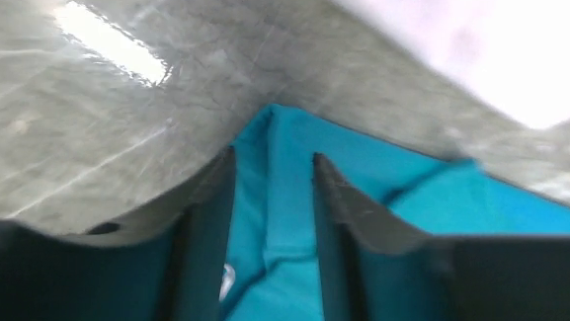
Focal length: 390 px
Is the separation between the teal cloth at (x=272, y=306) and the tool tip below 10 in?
yes
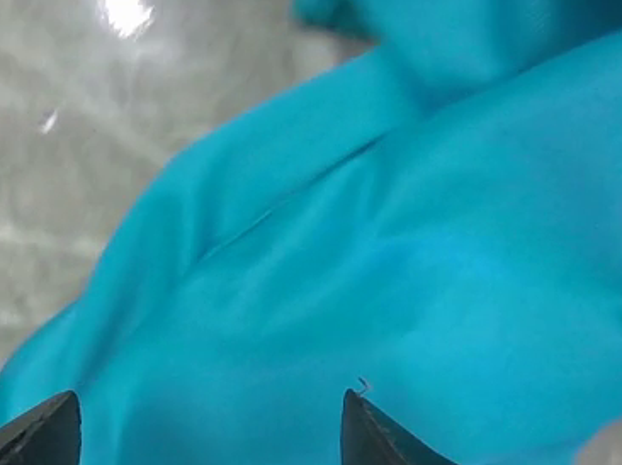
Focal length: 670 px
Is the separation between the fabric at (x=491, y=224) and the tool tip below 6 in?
yes
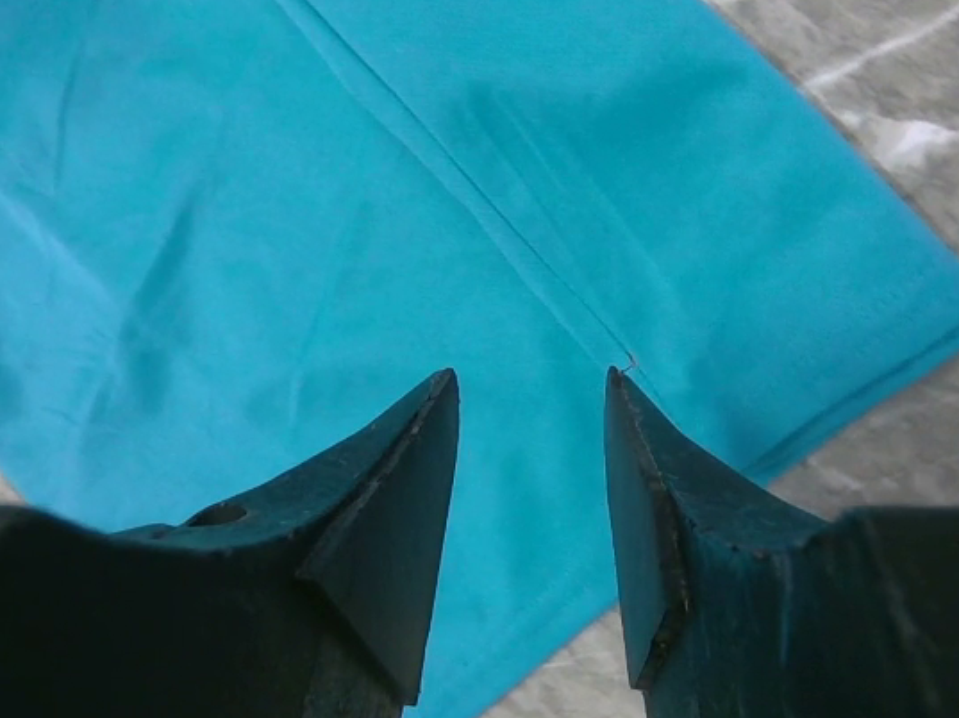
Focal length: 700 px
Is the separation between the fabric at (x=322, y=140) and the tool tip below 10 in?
yes
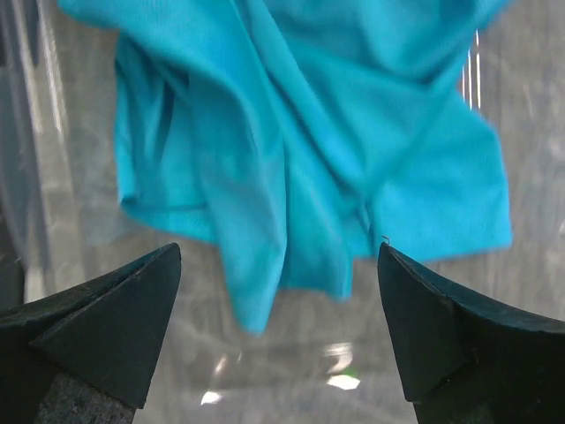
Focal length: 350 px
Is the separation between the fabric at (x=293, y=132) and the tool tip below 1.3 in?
no
